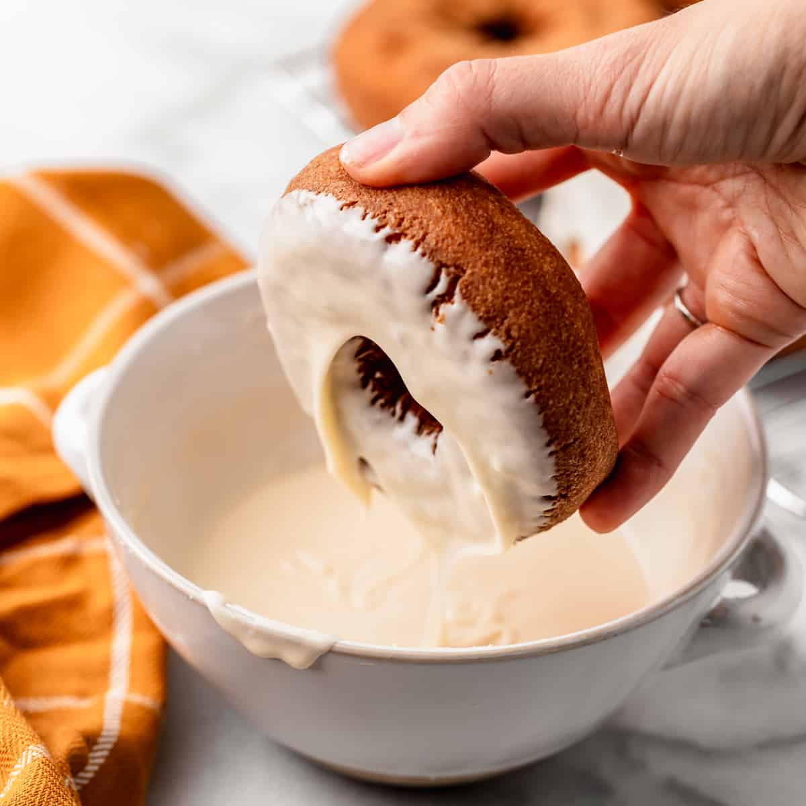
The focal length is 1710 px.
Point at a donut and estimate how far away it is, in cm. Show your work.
Location: (438, 350)
Endpoints: (297, 176), (567, 515)
Apparent size = √((567 - 297)² + (515 - 176)²) = 433 px
Actual size ≈ 8.9 cm
Distance = focal length · actual size / apparent size = 1710 · 8.9 / 433 = 35.1 cm
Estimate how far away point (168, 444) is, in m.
0.46
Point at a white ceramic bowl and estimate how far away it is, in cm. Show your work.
Location: (353, 680)
Endpoints: (54, 432), (765, 635)
Apparent size = √((765 - 54)² + (635 - 432)²) = 739 px
Actual size ≈ 16.1 cm
Distance = focal length · actual size / apparent size = 1710 · 16.1 / 739 = 37.3 cm
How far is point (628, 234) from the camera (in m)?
0.45
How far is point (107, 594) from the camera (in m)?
0.44
